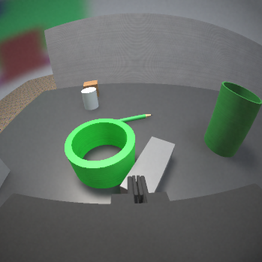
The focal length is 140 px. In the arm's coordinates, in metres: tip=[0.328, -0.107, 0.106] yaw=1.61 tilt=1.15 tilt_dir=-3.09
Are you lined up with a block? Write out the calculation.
Block: pixel (151, 164)
Where the gripper would land if it went straight down: (134, 206)
Offset right in the image ≈ 0.023 m
Offset up in the image ≈ 0.043 m
Image right, in the arm's axes = (cos(yaw), sin(yaw)) = (cos(1.61), sin(1.61)) = (-0.039, 0.999)
Image up, in the arm's axes = (-sin(yaw), cos(yaw)) = (-0.999, -0.039)
Move = offset right · image right + offset up · image up = 0.023 · (-0.039, 0.999) + 0.043 · (-0.999, -0.039) = (-0.044, 0.021) m
Goal = tip + move = (0.328, -0.107) + (-0.044, 0.021) = (0.284, -0.086) m
Length of the move = √((-0.044)² + 0.021²) = 0.049 m
Lined up (within 0.02 m)? 0.049 ≥ 0.02, so no
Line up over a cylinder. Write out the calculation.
Cylinder: pixel (90, 98)
Where the gripper would land if it went straight down: (134, 206)
Offset right in the image ≈ -0.090 m
Offset up in the image ≈ 0.242 m
Image right, in the arm's axes = (cos(yaw), sin(yaw)) = (cos(1.61), sin(1.61)) = (-0.039, 0.999)
Image up, in the arm's axes = (-sin(yaw), cos(yaw)) = (-0.999, -0.039)
Move = offset right · image right + offset up · image up = -0.090 · (-0.039, 0.999) + 0.242 · (-0.999, -0.039) = (-0.238, -0.099) m
Goal = tip + move = (0.328, -0.107) + (-0.238, -0.099) = (0.090, -0.206) m
Length of the move = √((-0.238)² + (-0.099)²) = 0.258 m
Lined up before the move (within 0.02 m)? 0.258 ≥ 0.02, so no
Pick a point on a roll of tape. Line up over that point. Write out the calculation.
Roll of tape: pixel (97, 137)
Where the gripper would land if it went straight down: (134, 206)
Offset right in the image ≈ -0.056 m
Offset up in the image ≈ 0.110 m
Image right, in the arm's axes = (cos(yaw), sin(yaw)) = (cos(1.61), sin(1.61)) = (-0.039, 0.999)
Image up, in the arm's axes = (-sin(yaw), cos(yaw)) = (-0.999, -0.039)
Move = offset right · image right + offset up · image up = -0.056 · (-0.039, 0.999) + 0.110 · (-0.999, -0.039) = (-0.108, -0.060) m
Goal = tip + move = (0.328, -0.107) + (-0.108, -0.060) = (0.220, -0.167) m
Length of the move = √((-0.108)² + (-0.060)²) = 0.124 m
Lined up before the move (within 0.02 m)? 0.124 ≥ 0.02, so no
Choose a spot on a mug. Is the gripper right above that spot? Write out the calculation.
Mug: pixel (231, 119)
Where the gripper would land if it went straight down: (134, 206)
Offset right in the image ≈ 0.152 m
Offset up in the image ≈ 0.077 m
Image right, in the arm's axes = (cos(yaw), sin(yaw)) = (cos(1.61), sin(1.61)) = (-0.039, 0.999)
Image up, in the arm's axes = (-sin(yaw), cos(yaw)) = (-0.999, -0.039)
Move = offset right · image right + offset up · image up = 0.152 · (-0.039, 0.999) + 0.077 · (-0.999, -0.039) = (-0.083, 0.149) m
Goal = tip + move = (0.328, -0.107) + (-0.083, 0.149) = (0.245, 0.042) m
Length of the move = √((-0.083)² + 0.149²) = 0.171 m
Lined up (within 0.02 m)? 0.171 ≥ 0.02, so no
